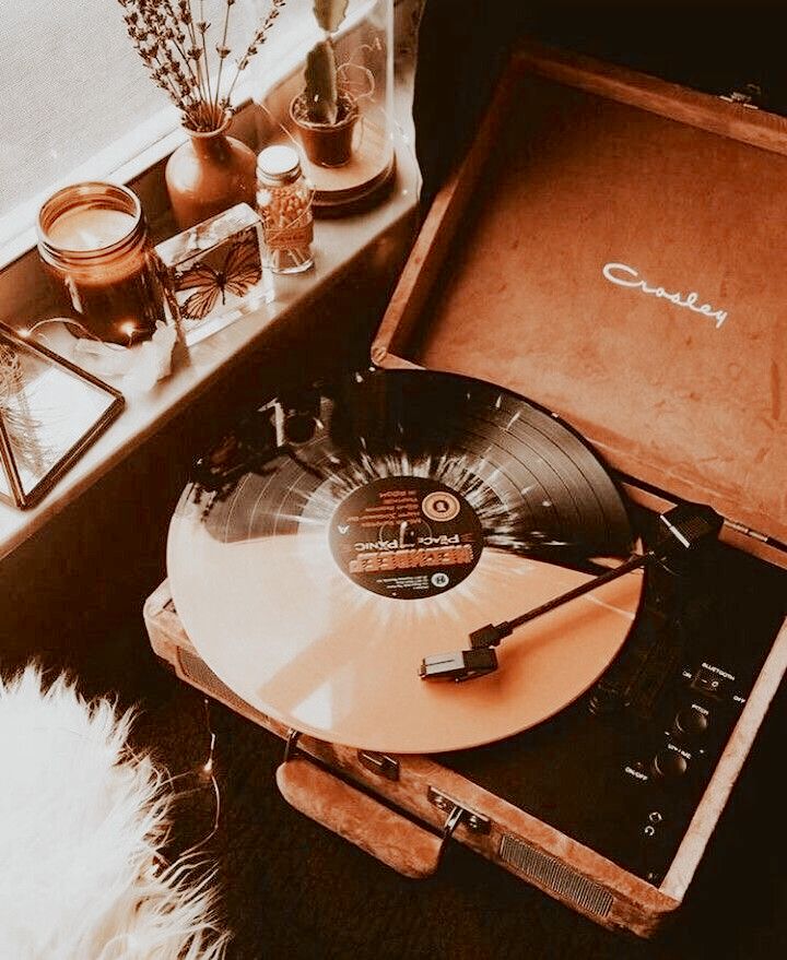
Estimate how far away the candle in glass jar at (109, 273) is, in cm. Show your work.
Endpoints: (81, 183), (121, 345)
Real size ~ 17.2 cm
Apparent size = sqrt((121 - 81)**2 + (345 - 183)**2) = 167 px
Focal length ~ 960 px
Depth = focal length * real size / apparent size = 960 * 17.2 / 167 = 98.9 cm
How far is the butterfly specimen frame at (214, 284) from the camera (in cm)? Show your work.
Endpoints: (167, 293), (266, 247)
Real size ~ 11.7 cm
Apparent size = sqrt((266 - 167)**2 + (293 - 247)**2) = 109 px
Depth = focal length * real size / apparent size = 960 * 11.7 / 109 = 103.0 cm
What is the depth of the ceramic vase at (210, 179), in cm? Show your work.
Endpoints: (186, 128), (186, 229)
Real size ~ 11.1 cm
Apparent size = 229 - 128 = 101 px
Depth = focal length * real size / apparent size = 960 * 11.1 / 101 = 105.5 cm
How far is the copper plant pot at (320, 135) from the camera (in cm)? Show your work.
Endpoints: (339, 93), (339, 167)
Real size ~ 8.7 cm
Apparent size = 167 - 93 = 74 px
Depth = focal length * real size / apparent size = 960 * 8.7 / 74 = 112.9 cm
